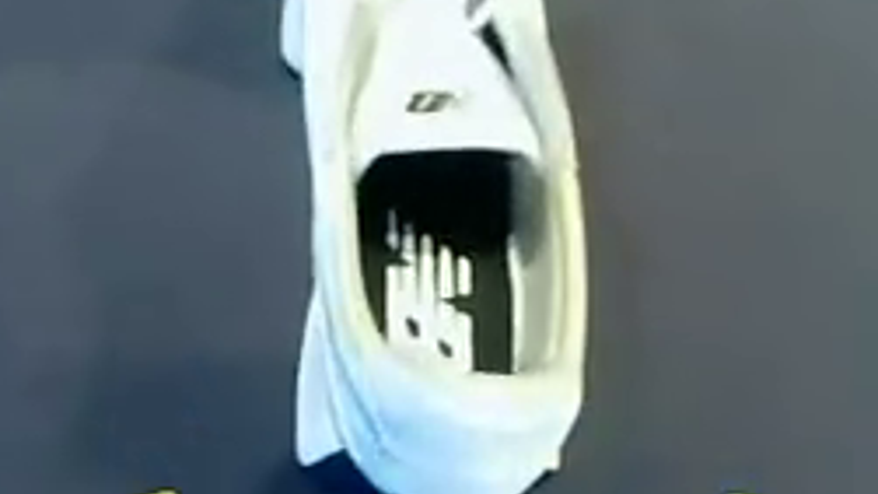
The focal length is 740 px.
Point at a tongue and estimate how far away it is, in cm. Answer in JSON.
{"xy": [442, 96], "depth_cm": 20.0}
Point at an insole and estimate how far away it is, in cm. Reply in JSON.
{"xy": [442, 204], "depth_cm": 22.4}
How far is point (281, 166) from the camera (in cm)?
29.1
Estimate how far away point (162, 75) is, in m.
0.301
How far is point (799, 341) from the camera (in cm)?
29.1
